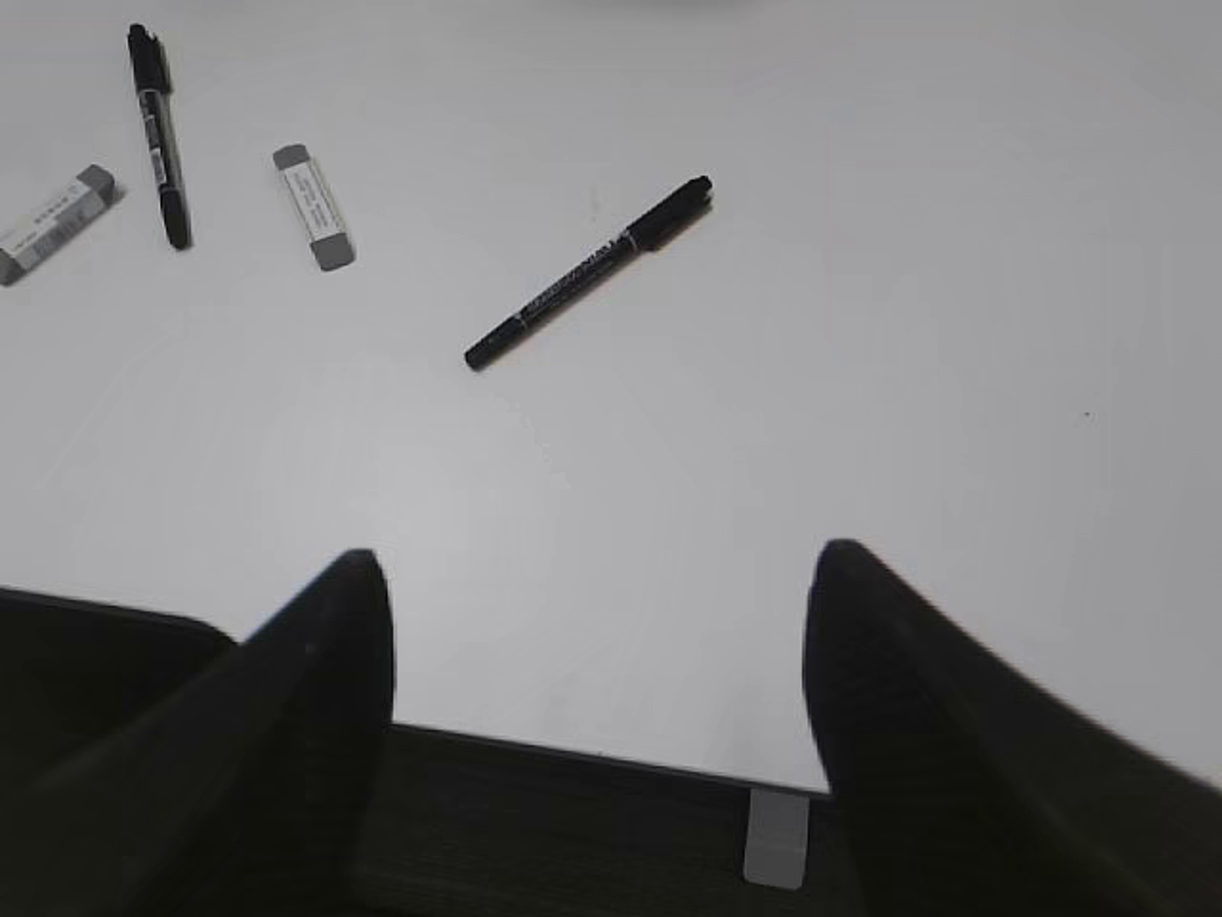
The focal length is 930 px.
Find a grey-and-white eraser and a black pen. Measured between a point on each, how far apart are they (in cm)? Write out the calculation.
Grey-and-white eraser: pixel (312, 195), depth ≈ 40.8 cm
Black pen: pixel (652, 230), depth ≈ 40.4 cm
Offset across the image ≈ 14.8 cm
Depth offset = 40.8 - 40.4 = 0.4 cm
Distance = √(offset across the image² + depth offset²) = √(14.8² + 0.4²) = 14.8 cm
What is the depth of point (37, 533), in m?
0.347
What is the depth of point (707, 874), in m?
0.915
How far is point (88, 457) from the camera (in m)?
0.361
